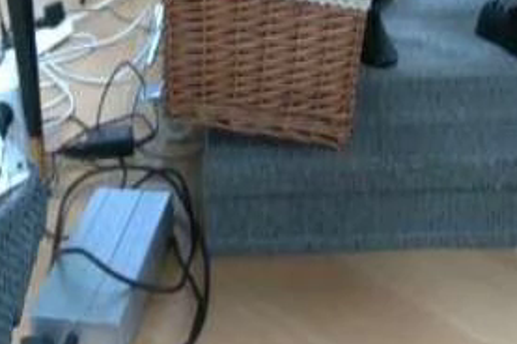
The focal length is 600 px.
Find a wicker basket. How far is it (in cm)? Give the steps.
Pixel: (262, 55)
Edge pixels: (167, 45), (357, 72)
Span in pixels = √((357 − 167)² + (72 − 45)²) = 192 px
Physical span ≈ 28.6 cm
Distance from the camera = focal length × physical span ÷ span in pixels = 600 × 28.6 ÷ 192 = 89.4 cm
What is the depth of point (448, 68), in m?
1.149
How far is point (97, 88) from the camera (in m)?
1.429
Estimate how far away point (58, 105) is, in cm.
137.1
